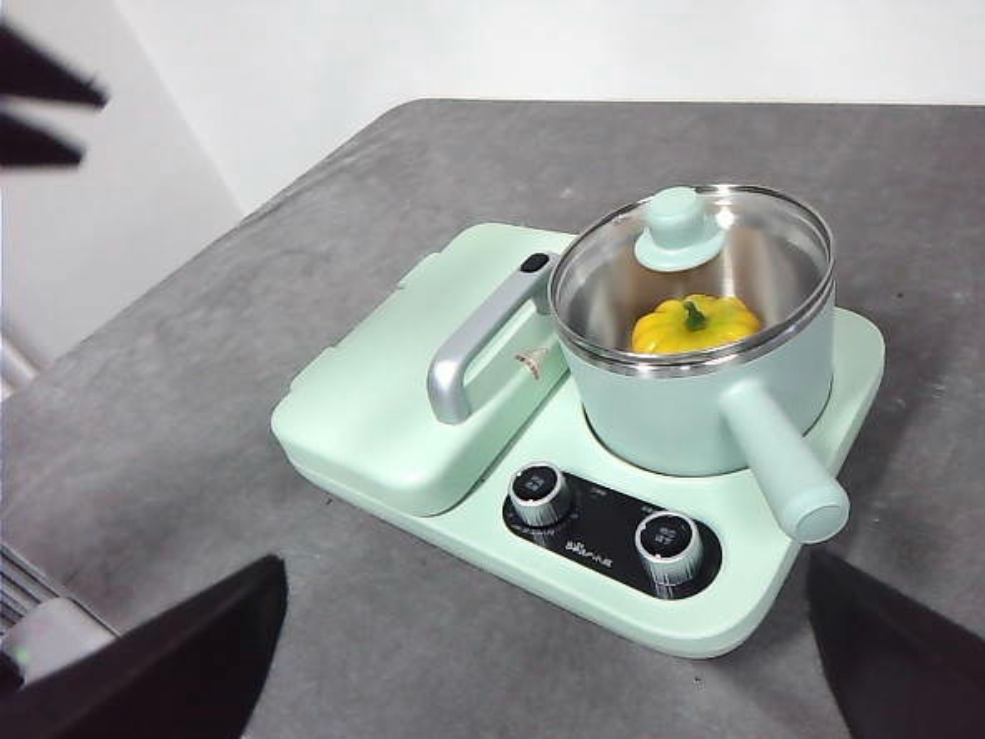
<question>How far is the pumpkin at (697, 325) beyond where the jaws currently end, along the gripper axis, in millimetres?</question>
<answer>304 mm.</answer>
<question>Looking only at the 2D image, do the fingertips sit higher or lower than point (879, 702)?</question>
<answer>Higher.</answer>
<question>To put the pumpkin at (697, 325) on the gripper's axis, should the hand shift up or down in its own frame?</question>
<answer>Down.</answer>
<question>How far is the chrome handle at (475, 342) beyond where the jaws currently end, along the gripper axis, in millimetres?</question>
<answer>339 mm.</answer>
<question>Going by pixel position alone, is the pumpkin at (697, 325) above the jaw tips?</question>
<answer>Yes.</answer>
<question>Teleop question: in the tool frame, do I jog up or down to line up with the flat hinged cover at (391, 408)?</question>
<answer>Down.</answer>
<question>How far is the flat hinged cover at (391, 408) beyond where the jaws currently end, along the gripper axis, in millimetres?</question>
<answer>347 mm.</answer>
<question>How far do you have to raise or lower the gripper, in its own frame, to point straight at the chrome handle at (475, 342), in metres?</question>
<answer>Down: 0.063 m.</answer>
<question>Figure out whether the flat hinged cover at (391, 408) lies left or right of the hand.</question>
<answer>Left.</answer>
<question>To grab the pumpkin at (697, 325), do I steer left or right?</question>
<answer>Right.</answer>
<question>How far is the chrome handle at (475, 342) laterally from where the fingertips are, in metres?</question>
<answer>Left: 0.044 m.</answer>
